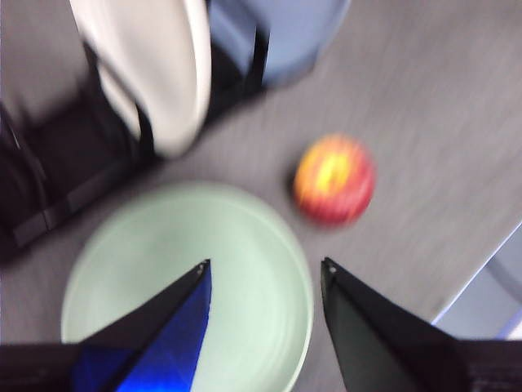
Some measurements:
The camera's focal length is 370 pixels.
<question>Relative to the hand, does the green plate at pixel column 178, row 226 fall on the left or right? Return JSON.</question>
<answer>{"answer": "left"}</answer>
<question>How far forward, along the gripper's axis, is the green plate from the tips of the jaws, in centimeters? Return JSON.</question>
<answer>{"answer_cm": 19.8}</answer>
